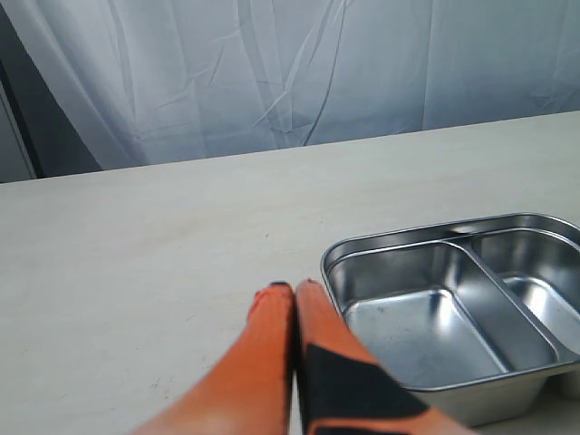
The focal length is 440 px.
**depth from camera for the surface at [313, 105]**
approx. 75.5 centimetres

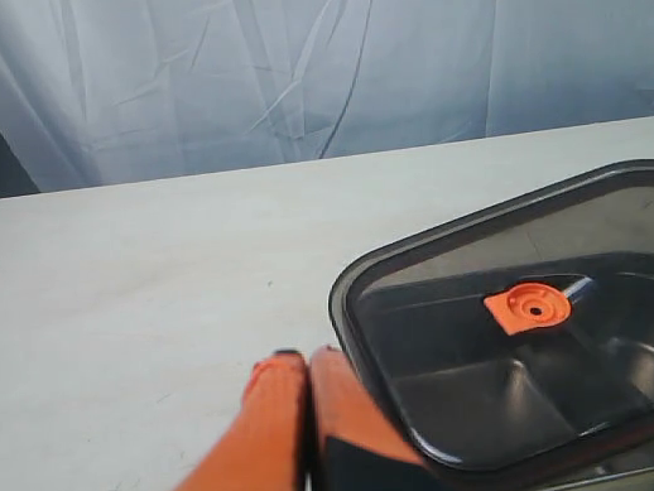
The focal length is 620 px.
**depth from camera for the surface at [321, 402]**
approx. 9.5 centimetres

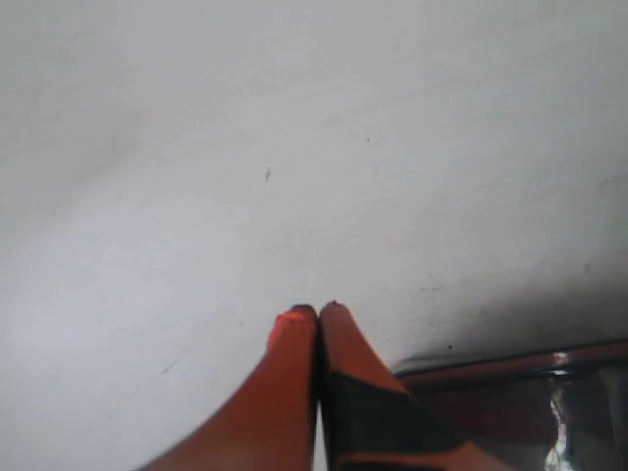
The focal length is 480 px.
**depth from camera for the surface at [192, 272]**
approx. 29.7 centimetres

